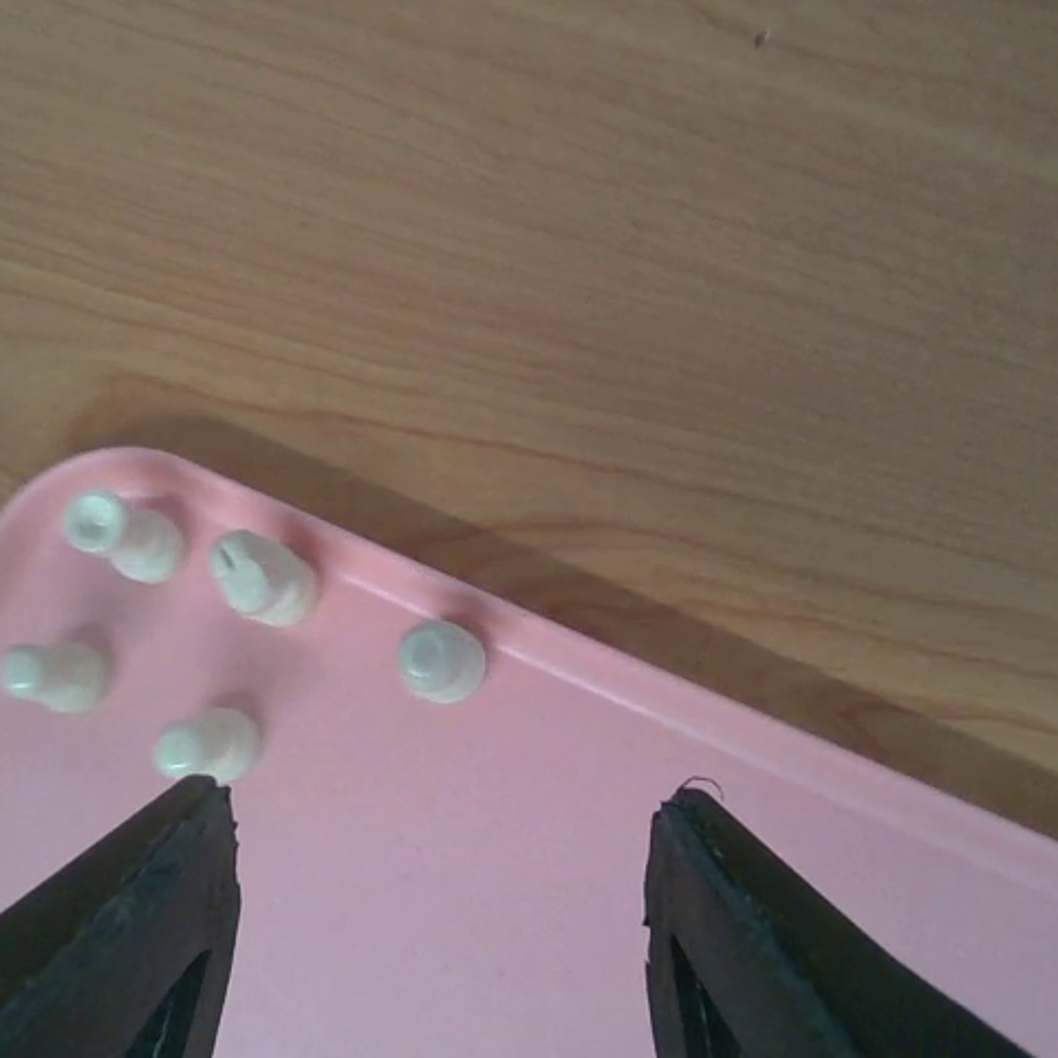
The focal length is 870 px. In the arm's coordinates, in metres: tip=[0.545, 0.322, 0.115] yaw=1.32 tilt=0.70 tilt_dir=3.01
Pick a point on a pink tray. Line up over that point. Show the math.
Pink tray: at (441, 860)
Where the gripper would land: (495, 791)
Error right in the image: about -0.012 m
Error up in the image: about -0.014 m
Image right, in the arm's axes = (cos(yaw), sin(yaw)) = (cos(1.32), sin(1.32)) = (0.248, 0.969)
Image up, in the arm's axes = (-sin(yaw), cos(yaw)) = (-0.969, 0.248)
Move = error right * image right + error up * image up = -0.012 * (0.248, 0.969) + (-0.014) * (-0.969, 0.248) = (0.011, -0.015) m
Target = tip + move = (0.545, 0.322) + (0.011, -0.015) = (0.556, 0.307) m
Length of the move = sqrt(0.011^2 + (-0.015)^2) = 0.019 m
Lined up before the move (within 0.02 m)? 0.019 < 0.02, so yes
